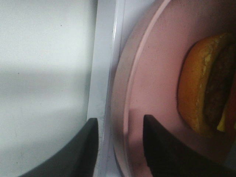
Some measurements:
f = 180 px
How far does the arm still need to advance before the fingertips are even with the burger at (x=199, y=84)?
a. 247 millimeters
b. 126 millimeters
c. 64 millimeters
c
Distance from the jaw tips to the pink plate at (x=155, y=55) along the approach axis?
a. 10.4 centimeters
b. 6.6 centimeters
b
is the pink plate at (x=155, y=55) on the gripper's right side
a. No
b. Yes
b
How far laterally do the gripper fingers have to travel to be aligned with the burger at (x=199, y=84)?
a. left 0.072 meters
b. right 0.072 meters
b
